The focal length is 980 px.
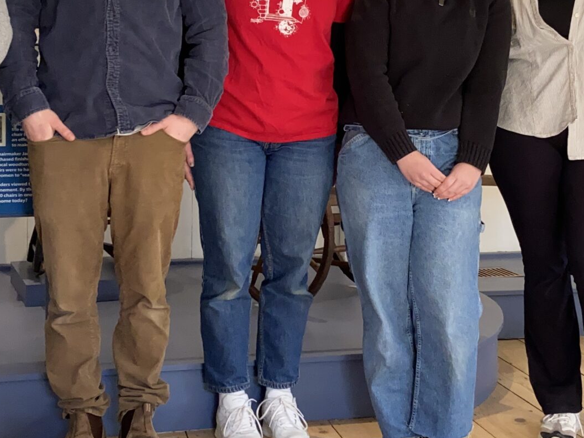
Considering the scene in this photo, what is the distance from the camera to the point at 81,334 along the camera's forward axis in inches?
94.1

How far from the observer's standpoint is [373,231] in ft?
8.15

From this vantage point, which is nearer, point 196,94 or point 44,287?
point 196,94

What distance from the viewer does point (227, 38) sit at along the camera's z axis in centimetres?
244

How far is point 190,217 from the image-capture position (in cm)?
474

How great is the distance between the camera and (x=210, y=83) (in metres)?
2.32

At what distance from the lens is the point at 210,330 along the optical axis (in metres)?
2.62

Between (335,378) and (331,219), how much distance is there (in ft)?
3.43

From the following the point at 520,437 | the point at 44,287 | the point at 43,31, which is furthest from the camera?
the point at 44,287

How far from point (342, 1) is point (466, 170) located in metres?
0.54

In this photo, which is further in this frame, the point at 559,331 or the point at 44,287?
the point at 44,287

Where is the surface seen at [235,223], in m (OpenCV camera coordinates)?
(-0.14, 0.01, 2.47)

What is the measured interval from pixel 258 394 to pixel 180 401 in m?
0.22

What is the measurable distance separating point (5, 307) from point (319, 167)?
1.58 metres

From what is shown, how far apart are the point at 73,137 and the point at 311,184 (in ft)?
2.00

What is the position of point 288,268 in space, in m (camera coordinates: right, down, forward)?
(-0.01, 0.12, 2.55)

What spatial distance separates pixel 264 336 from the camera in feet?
8.75

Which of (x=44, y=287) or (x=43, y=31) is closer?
(x=43, y=31)

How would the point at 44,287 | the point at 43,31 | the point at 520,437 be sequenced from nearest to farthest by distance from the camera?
the point at 43,31 < the point at 520,437 < the point at 44,287

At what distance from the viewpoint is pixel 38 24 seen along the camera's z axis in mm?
2308

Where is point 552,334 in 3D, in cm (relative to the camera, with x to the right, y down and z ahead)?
(70, 31, 268)

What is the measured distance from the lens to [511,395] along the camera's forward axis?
128 inches

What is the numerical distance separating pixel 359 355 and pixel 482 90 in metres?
0.91
